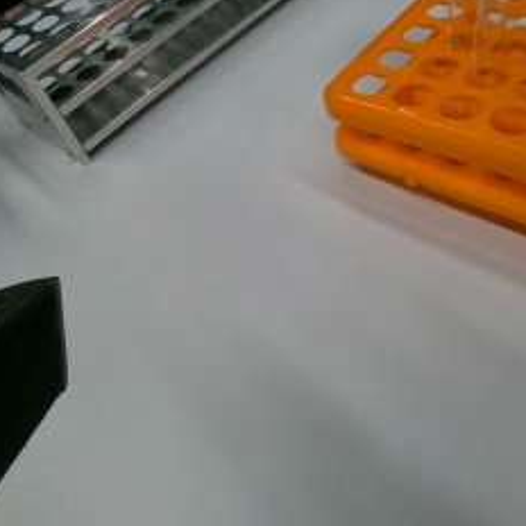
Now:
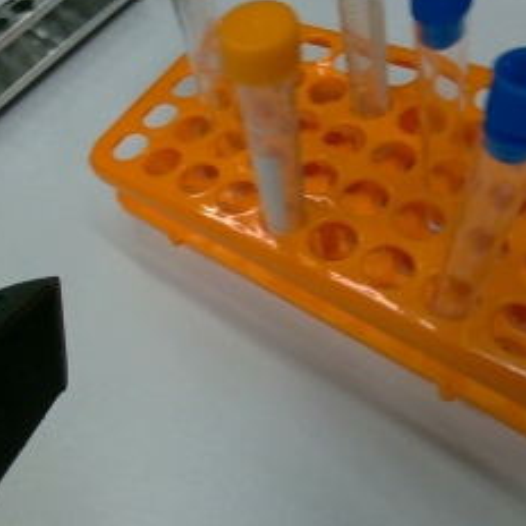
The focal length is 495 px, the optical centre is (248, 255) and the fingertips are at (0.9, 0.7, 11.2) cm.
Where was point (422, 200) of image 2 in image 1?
out of view
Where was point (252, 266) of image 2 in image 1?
[519, 201]
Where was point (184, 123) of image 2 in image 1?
[427, 61]
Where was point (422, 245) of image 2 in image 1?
out of view
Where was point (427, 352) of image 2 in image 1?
out of view
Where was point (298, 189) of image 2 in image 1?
out of view
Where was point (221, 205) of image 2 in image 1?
[492, 128]
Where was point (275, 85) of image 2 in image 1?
out of view
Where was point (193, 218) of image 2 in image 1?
[454, 144]
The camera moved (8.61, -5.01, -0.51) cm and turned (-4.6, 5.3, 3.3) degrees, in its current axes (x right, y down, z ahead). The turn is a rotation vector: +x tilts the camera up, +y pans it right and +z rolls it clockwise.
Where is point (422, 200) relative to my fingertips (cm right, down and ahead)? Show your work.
Match in image 1: out of view, so can't triangulate
Estimated depth ~ 18.0 cm
Right of the camera = (x - centre x) * depth / focal length = (422 - 248) * 18.0 / 495 = 6.3 cm
Down from the camera = (y - centre y) * depth / focal length = (200 - 255) * 18.0 / 495 = -2.0 cm
From the fingertips = (right, down, depth) - fingertips = (6.3, -2.0, 18.0) - (0.9, 0.7, 11.2) = (5.4, -2.7, 6.8) cm
Between the fingers? no
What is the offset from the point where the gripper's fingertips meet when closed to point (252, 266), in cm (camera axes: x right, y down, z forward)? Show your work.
Match in image 1: (519, 201)
Lens distortion: small
Without the rotation = (519, 201) rotated by (4.6, -5.3, -3.3) degrees = (461, 150)
Parallax in x = 461 - 252 = 209 px
Pixels from centre = 461 - 248 = 213 px
Depth = (focal length * move right - pixels from centre * move ahead) / parallax = (495 * 8.61 - 213 * (-0.51)) / 209 = (4261.95 - (-108.63)) / 209 = 4370.58 / 209 = 20.9 cm
Right of the camera = (x - centre x) * depth / focal length = (252 - 248) * 20.9 / 495 = 0.2 cm
Down from the camera = (y - centre y) * depth / focal length = (266 - 255) * 20.9 / 495 = 0.5 cm
From the fingertips = (right, down, depth) - fingertips = (0.2, 0.5, 20.9) - (0.9, 0.7, 11.2) = (-0.7, -0.2, 9.7) cm
Between the fingers? no
